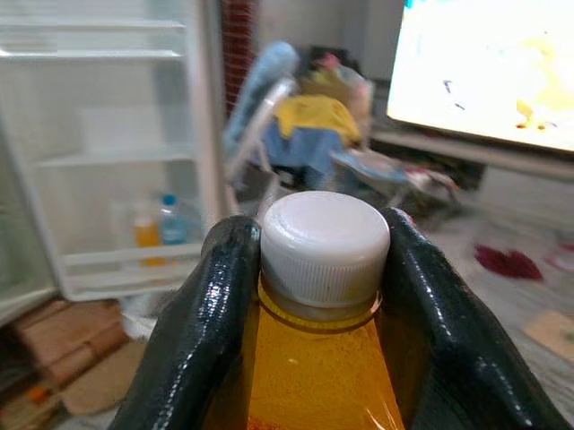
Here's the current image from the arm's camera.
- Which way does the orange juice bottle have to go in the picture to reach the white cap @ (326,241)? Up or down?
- up
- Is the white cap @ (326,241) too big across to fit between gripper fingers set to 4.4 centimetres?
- no
